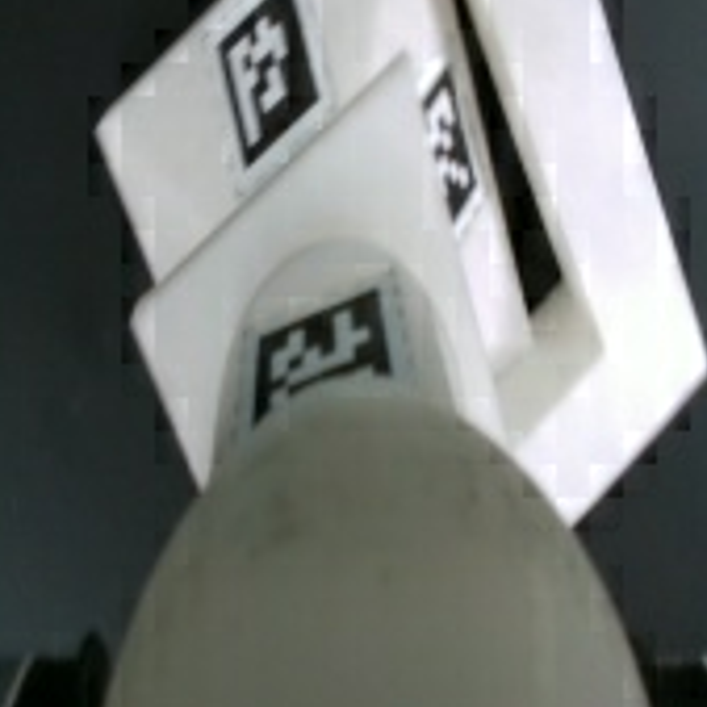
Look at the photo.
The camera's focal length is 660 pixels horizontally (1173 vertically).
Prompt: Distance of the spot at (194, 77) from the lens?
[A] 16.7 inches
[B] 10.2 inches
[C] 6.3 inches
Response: C

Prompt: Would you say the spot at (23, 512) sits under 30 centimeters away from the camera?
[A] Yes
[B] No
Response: A

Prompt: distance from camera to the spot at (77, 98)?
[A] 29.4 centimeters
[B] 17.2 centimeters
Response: B

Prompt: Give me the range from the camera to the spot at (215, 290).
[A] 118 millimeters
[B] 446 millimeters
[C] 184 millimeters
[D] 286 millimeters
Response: A

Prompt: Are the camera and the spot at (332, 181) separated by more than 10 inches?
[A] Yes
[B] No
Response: B

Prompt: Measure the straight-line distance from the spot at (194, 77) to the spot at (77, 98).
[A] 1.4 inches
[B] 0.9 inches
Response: A

